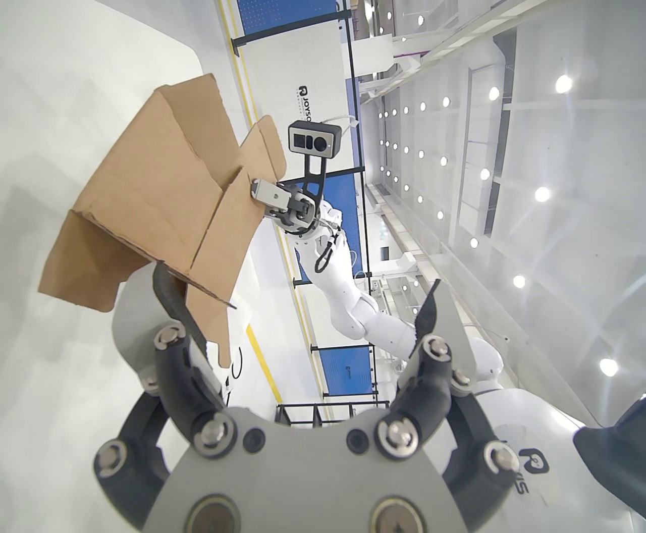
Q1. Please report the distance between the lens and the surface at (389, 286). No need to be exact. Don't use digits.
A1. twenty feet

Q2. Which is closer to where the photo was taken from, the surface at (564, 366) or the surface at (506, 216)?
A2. the surface at (564, 366)

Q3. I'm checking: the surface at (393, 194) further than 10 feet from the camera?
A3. yes

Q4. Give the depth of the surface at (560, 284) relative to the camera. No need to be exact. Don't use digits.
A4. ten feet

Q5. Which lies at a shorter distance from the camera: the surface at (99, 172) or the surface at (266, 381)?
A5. the surface at (99, 172)

